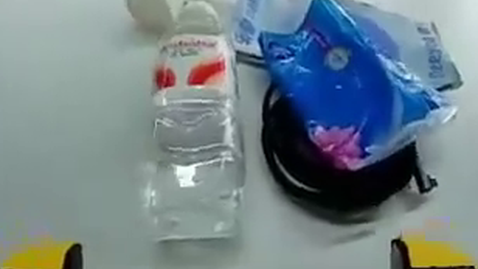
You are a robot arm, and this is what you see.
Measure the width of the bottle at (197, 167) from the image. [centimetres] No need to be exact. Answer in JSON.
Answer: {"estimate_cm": 5}
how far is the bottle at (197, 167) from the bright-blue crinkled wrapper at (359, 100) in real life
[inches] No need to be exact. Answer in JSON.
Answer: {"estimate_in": 4}
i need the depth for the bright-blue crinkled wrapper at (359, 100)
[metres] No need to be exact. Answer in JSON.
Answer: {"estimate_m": 0.20}
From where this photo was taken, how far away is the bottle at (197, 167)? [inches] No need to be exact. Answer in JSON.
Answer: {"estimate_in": 7}
